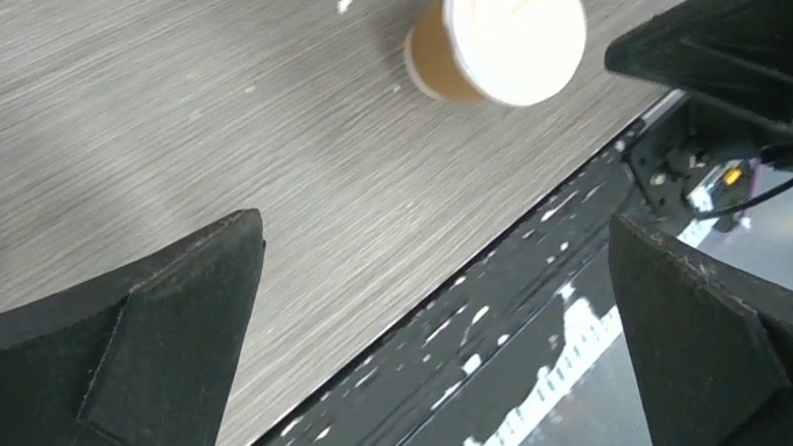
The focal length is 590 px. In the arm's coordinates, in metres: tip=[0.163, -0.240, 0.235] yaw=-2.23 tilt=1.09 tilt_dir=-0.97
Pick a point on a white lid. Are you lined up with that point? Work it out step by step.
White lid: pixel (514, 12)
Spot straight below the gripper: (246, 227)
Gap right in the picture ~ 0.115 m
Gap up in the picture ~ 0.116 m
Picture right, in the arm's axes = (cos(yaw), sin(yaw)) = (cos(-2.23), sin(-2.23)) = (-0.612, -0.790)
Picture up, in the arm's axes = (-sin(yaw), cos(yaw)) = (0.790, -0.612)
Move = gap right * picture right + gap up * picture up = 0.115 * (-0.612, -0.790) + 0.116 * (0.790, -0.612) = (0.021, -0.162) m
New position = tip + move = (0.163, -0.240) + (0.021, -0.162) = (0.184, -0.402) m
Distance to move = sqrt(0.021**2 + (-0.162)**2) = 0.163 m
Lined up (within 0.02 m)? 0.163 >= 0.02, so no
